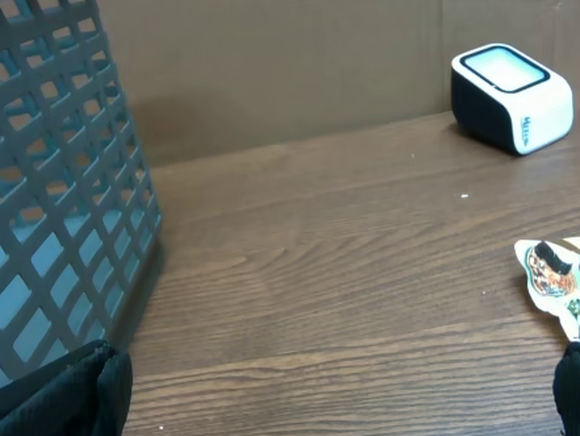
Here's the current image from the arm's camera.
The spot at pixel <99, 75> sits 32.5 cm from the camera.
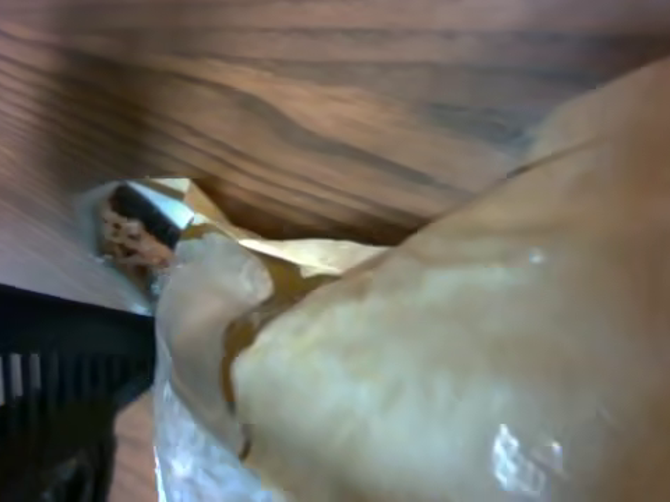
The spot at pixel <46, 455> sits 7.0 cm from the camera.
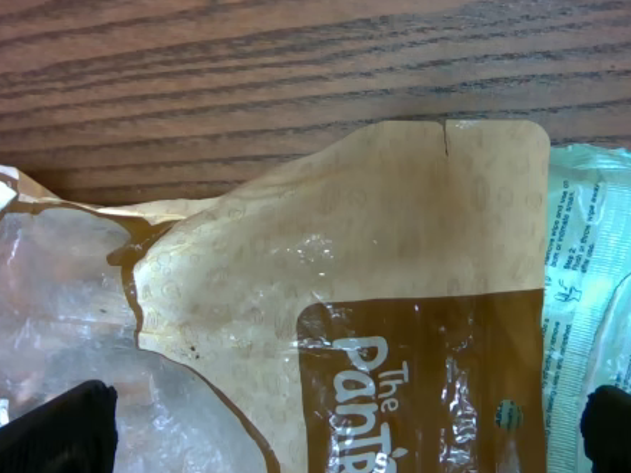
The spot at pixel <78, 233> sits 14.1 cm from the camera.
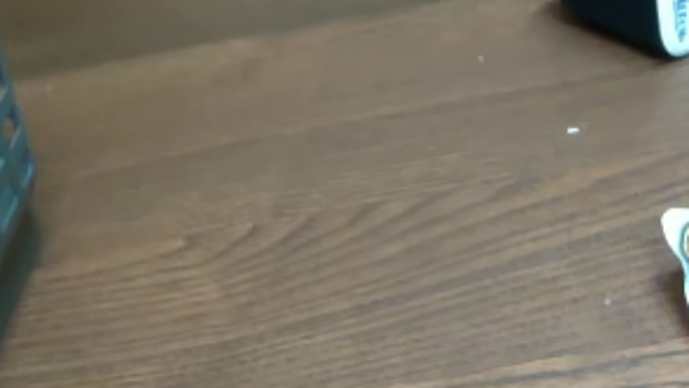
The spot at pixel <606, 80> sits 45.6 cm from the camera.
